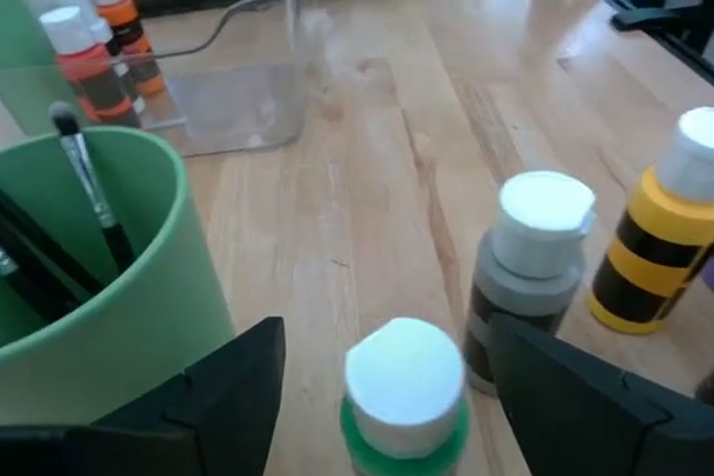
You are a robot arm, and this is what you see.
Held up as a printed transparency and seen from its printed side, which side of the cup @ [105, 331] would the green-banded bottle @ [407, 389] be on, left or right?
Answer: right
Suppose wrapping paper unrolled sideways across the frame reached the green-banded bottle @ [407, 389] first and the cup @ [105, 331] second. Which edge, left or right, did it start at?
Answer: right
